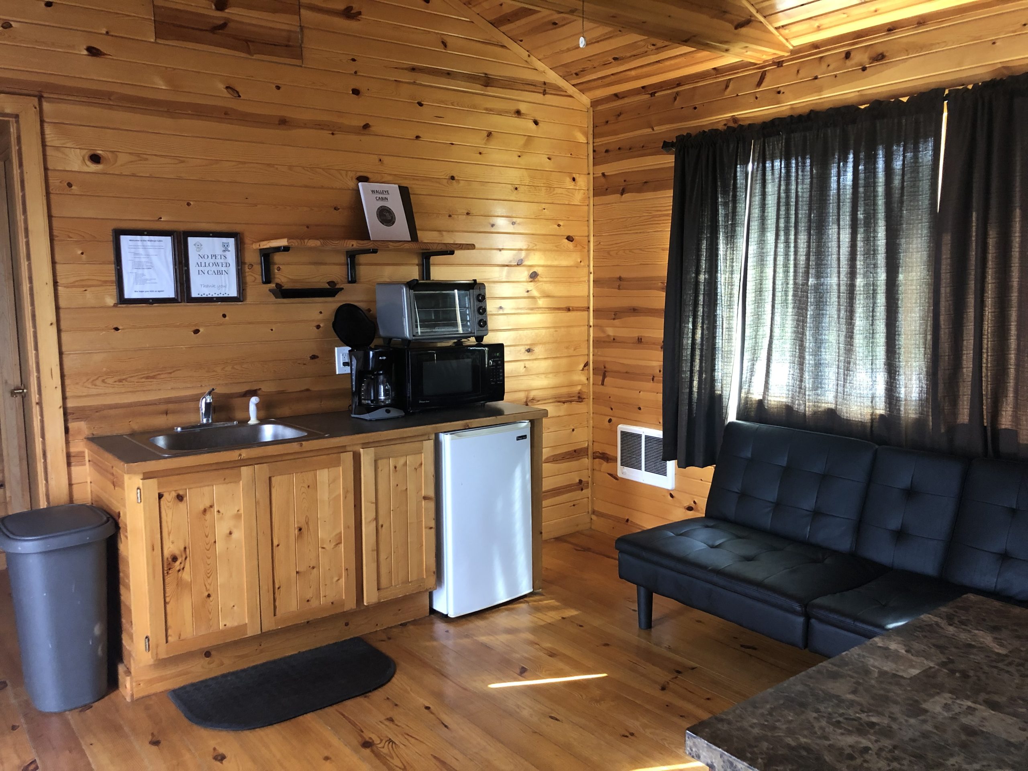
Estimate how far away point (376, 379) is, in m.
3.629
